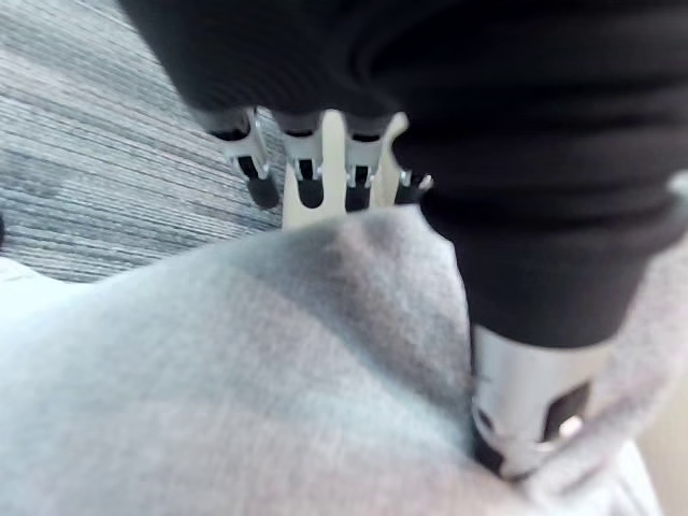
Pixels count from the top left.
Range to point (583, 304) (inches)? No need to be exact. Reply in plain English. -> From where the picture was taken, point (583, 304) is about 2 in away.
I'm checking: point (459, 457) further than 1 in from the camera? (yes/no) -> Yes.
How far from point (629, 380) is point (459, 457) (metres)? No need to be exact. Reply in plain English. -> The Euclidean distance from point (459, 457) to point (629, 380) measures 0.04 m.
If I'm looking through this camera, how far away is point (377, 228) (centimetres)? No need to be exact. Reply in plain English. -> Along the camera's viewing axis, point (377, 228) is 10 cm out.
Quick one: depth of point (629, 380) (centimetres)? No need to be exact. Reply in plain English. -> The distance between the lens and point (629, 380) is 7 cm.
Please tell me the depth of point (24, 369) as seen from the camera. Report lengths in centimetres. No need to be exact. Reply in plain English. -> Seen from the camera, point (24, 369) lies at a depth of 12 cm.
